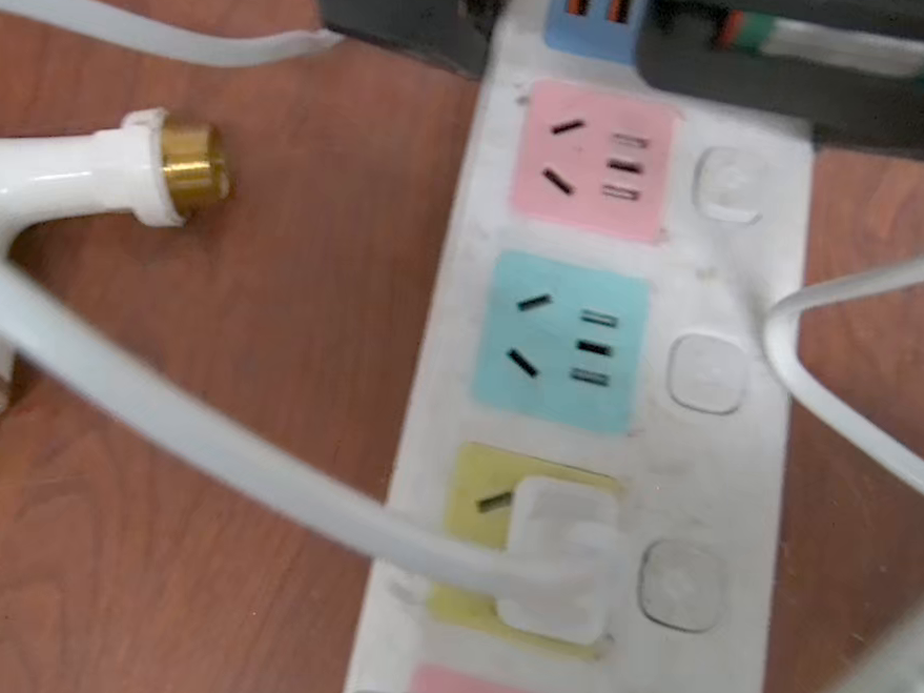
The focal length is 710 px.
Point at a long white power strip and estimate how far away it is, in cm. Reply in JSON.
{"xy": [590, 367], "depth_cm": 14.2}
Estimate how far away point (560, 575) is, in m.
0.13
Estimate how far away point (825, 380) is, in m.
0.18
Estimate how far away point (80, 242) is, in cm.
19.4
